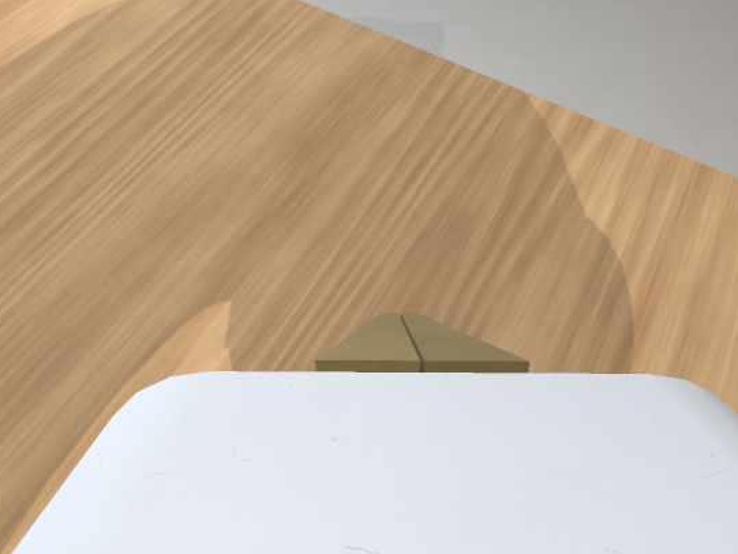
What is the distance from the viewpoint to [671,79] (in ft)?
4.252

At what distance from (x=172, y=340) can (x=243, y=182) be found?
58 mm

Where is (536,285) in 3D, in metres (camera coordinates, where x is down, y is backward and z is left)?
(0.003, -0.153, -0.050)

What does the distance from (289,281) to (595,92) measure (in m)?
1.348

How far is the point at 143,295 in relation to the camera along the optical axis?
148mm

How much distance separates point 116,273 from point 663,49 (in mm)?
1597

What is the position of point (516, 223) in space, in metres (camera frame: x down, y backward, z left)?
(-0.017, -0.164, -0.047)

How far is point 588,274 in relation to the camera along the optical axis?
0.155 meters

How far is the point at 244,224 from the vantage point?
16.1cm

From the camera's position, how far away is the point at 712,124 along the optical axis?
1226 mm

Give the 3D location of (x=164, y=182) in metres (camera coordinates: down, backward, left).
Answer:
(-0.032, -0.167, 0.068)

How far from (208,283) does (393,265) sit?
5.6 centimetres

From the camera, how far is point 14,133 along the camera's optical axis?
0.576 feet

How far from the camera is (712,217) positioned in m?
0.167

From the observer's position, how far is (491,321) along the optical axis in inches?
5.81

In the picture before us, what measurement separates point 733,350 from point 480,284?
7.2 centimetres

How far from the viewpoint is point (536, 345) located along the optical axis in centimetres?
14.4
